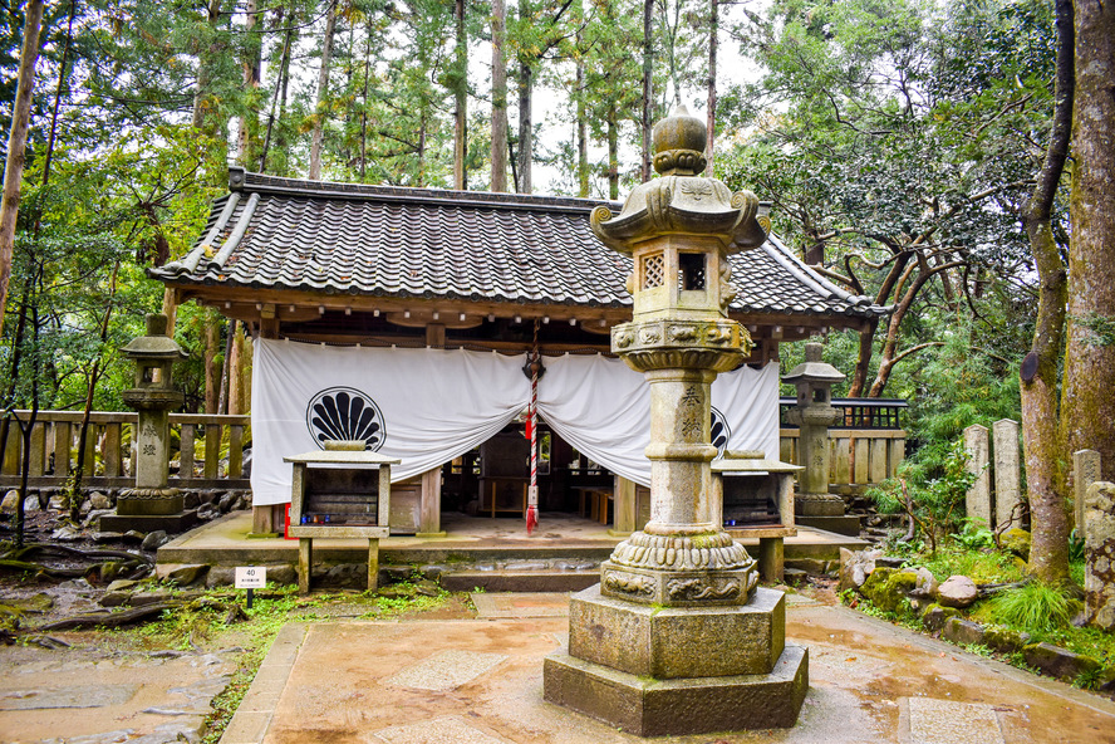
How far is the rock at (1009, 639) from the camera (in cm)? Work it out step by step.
Opposite edges: (984, 630), (1027, 641)
True span ~ 35.2 cm
Span in the image = sqrt((1027 - 984)**2 + (641 - 630)**2) = 44 px
Focal length ~ 720 px
Depth = focal length * true span / span in the image = 720 * 35.2 / 44 = 576.0 cm
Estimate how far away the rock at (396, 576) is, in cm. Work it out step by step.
Opposite edges: (378, 575), (413, 570)
True span ~ 38.6 cm
Span in the image = sqrt((413 - 378)**2 + (575 - 570)**2) = 35 px
Depth = focal length * true span / span in the image = 720 * 38.6 / 35 = 794.1 cm
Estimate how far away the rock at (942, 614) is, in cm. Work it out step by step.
Opposite edges: (922, 615), (959, 614)
True span ~ 32.8 cm
Span in the image = sqrt((959 - 922)**2 + (615 - 614)**2) = 37 px
Depth = focal length * true span / span in the image = 720 * 32.8 / 37 = 638.3 cm
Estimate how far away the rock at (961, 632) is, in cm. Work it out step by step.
Opposite edges: (943, 627), (983, 637)
True span ~ 34.7 cm
Span in the image = sqrt((983 - 943)**2 + (637 - 627)**2) = 41 px
Depth = focal length * true span / span in the image = 720 * 34.7 / 41 = 609.4 cm
